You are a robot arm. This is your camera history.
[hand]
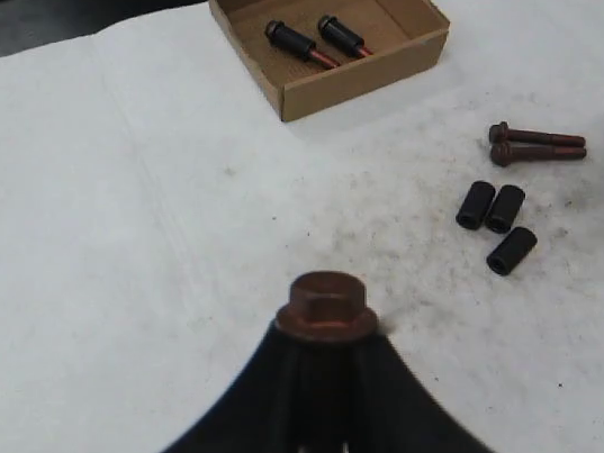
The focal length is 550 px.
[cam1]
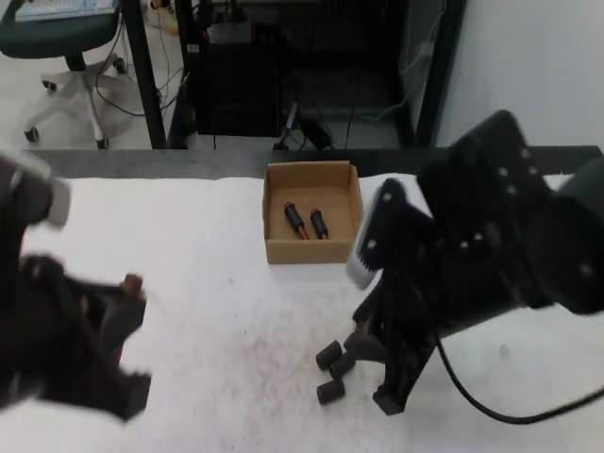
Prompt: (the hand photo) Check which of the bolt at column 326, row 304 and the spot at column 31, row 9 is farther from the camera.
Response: The spot at column 31, row 9.

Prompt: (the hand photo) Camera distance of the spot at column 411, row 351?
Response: About 34.9 centimetres.

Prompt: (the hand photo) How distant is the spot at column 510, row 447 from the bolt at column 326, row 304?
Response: About 26.8 centimetres.

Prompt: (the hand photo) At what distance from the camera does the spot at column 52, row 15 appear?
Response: About 50.3 centimetres.

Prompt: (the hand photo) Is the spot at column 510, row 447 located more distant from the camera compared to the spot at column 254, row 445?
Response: Yes.

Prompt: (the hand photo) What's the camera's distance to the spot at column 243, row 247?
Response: About 38.4 centimetres.

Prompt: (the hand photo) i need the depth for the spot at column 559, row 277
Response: About 37.8 centimetres.

